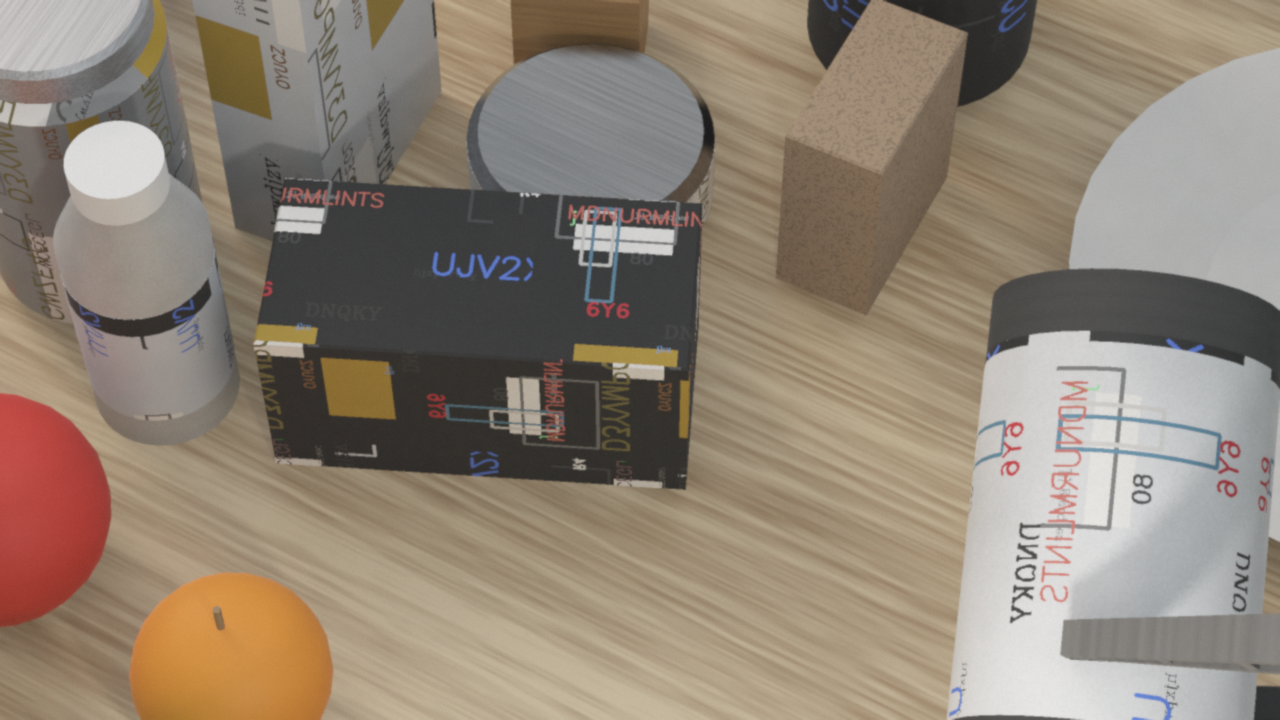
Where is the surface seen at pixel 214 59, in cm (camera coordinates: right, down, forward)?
(-13.6, -9.6, 92.1)

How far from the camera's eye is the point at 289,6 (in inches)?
34.71

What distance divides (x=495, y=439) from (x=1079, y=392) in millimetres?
308

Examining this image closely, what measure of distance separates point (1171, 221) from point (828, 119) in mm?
140

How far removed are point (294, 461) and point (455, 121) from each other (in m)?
0.154

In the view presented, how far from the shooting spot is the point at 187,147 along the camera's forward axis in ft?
3.098

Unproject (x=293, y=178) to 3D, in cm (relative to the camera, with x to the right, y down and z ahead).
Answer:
(-11.5, -6.0, 95.6)

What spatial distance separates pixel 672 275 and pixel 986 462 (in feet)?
0.818

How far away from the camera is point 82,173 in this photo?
2.815 ft

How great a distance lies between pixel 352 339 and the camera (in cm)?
88.5

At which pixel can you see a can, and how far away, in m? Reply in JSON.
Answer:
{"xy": [593, 128], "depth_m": 0.978}

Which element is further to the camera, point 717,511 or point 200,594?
point 717,511

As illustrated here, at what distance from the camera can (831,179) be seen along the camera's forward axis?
92.7 centimetres

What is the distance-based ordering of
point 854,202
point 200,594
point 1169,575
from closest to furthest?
point 1169,575 → point 200,594 → point 854,202

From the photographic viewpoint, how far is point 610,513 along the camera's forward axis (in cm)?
93.1

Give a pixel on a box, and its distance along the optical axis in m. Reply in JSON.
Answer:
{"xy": [868, 155], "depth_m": 0.916}

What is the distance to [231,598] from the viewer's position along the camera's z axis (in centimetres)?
84.9

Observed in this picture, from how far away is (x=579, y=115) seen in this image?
98.1cm

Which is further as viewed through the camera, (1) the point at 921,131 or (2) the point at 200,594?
(1) the point at 921,131
